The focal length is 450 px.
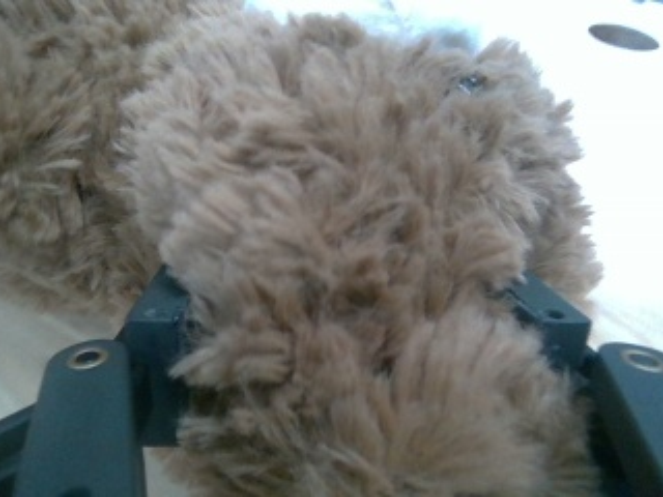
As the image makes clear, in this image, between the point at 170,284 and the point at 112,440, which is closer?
the point at 112,440

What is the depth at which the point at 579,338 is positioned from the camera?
0.074 meters

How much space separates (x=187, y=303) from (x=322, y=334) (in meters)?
0.024

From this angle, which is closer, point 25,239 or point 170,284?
point 170,284

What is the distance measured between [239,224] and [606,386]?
61mm

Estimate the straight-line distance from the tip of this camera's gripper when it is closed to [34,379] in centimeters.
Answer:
10.4

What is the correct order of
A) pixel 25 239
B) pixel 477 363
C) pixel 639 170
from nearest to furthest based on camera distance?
1. pixel 477 363
2. pixel 25 239
3. pixel 639 170

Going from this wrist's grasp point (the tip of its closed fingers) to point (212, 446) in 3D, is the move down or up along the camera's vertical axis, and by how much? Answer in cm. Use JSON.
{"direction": "down", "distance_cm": 2.6}

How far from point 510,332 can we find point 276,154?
5.0cm

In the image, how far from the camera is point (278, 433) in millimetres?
68

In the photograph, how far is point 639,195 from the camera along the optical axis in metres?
0.230

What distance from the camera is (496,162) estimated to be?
8.4 cm

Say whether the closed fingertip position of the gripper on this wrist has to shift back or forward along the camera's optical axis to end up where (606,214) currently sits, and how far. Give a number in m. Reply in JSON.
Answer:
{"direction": "forward", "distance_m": 0.105}

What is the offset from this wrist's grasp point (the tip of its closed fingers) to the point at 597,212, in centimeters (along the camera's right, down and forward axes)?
(12.3, -2.3, 10.5)

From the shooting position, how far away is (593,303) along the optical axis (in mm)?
181

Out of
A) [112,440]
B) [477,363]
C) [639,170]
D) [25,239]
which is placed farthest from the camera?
[639,170]

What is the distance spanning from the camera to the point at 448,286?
7.8cm

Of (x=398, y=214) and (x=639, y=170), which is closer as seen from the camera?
(x=398, y=214)

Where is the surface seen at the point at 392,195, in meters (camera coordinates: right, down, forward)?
(0.011, -0.009, 0.080)

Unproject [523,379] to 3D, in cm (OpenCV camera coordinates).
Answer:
(2.9, 2.0, 7.1)

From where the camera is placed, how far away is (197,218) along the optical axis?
76 millimetres

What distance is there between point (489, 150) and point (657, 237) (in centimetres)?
17.2

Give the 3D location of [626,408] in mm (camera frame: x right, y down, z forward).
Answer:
(39, 21, 62)

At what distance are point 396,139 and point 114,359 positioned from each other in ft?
0.196

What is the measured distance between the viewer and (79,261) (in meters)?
0.108

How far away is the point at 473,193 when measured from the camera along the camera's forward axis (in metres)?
0.082
